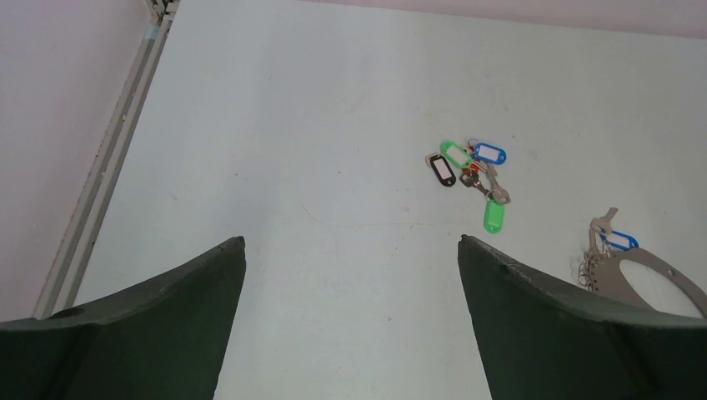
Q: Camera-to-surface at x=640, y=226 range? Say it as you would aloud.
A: nineteen inches
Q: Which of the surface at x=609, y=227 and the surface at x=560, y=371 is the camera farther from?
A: the surface at x=609, y=227
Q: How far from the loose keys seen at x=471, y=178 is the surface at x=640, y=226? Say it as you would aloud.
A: nine inches
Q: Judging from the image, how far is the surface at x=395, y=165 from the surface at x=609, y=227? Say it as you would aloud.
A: twelve inches
